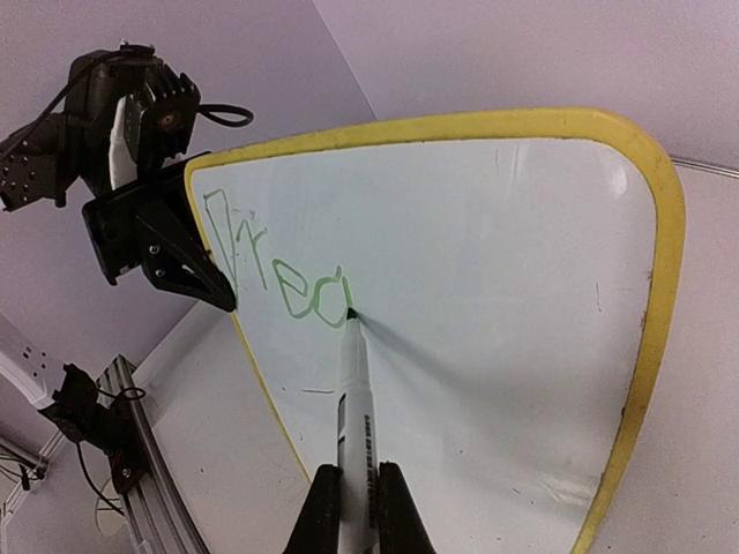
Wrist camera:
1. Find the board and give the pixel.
<462, 300>
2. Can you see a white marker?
yes
